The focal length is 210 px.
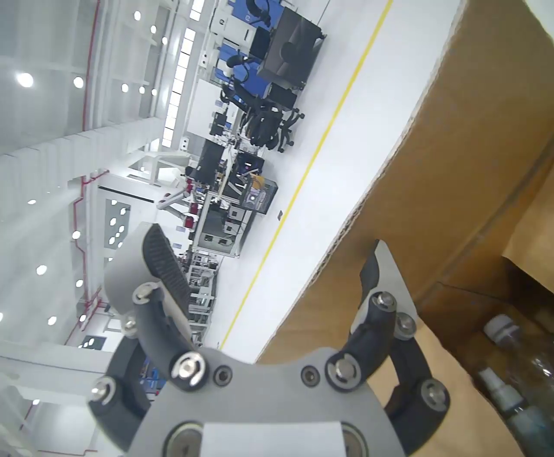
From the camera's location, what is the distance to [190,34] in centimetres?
544.6

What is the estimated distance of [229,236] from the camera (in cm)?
365.5

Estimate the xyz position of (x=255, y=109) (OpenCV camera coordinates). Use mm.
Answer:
(-183, -1474, 2495)

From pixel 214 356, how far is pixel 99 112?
7.058 metres

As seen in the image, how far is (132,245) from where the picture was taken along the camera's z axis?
9.2cm

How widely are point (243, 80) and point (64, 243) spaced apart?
616.2 cm

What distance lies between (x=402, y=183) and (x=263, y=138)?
2.912m

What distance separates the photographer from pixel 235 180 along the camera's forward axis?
312.9 cm

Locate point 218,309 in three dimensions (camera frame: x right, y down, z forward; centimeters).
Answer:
(-107.8, 164.9, 427.7)

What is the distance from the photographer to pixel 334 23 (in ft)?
7.864

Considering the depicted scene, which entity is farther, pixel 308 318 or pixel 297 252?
pixel 297 252

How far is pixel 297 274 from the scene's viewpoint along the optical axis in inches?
73.42

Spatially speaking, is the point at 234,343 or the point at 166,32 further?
the point at 166,32

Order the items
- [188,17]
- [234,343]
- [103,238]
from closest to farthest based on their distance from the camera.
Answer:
1. [234,343]
2. [188,17]
3. [103,238]

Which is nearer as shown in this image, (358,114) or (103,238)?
(358,114)

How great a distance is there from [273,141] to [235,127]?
6.756 feet

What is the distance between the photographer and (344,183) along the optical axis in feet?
5.154

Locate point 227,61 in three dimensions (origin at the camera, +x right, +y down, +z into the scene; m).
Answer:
(-0.585, -2.288, 2.697)

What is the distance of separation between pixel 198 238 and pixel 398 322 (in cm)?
366.8

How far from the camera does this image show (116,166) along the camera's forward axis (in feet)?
19.602

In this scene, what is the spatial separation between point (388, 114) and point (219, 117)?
4061mm

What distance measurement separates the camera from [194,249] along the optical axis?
3.609 meters

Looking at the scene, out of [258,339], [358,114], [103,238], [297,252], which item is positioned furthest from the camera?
[103,238]
